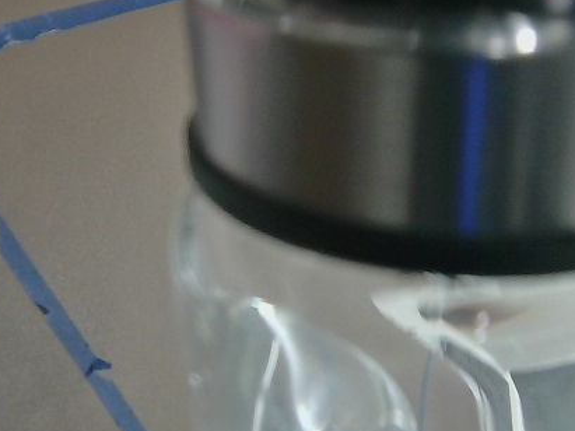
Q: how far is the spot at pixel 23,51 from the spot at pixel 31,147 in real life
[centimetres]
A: 4.7
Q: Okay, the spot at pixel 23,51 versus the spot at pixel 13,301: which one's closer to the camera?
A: spot at pixel 13,301
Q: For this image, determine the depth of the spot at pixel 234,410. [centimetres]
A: 27.0
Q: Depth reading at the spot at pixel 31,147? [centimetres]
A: 27.0
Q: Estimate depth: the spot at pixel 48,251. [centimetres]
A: 26.0
